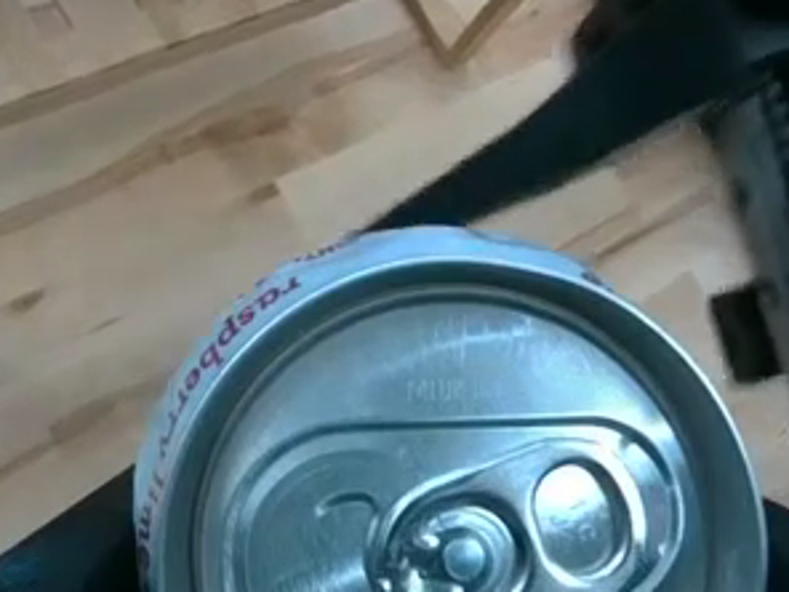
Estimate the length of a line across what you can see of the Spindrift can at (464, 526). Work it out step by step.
Actual size: about 5.7 cm
Edges: (139, 526), (761, 526)
Apparent size = 761 - 139 = 622 px
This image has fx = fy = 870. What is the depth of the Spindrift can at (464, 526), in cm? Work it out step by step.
Depth = focal length * actual size / apparent size = 870 * 5.7 / 622 = 8.0 cm
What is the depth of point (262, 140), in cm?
50.4
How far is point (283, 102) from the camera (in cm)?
51.3
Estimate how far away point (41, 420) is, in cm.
42.5
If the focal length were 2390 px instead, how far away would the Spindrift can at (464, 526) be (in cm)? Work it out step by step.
Depth = focal length * actual size / apparent size = 2390 * 5.7 / 622 = 21.9 cm
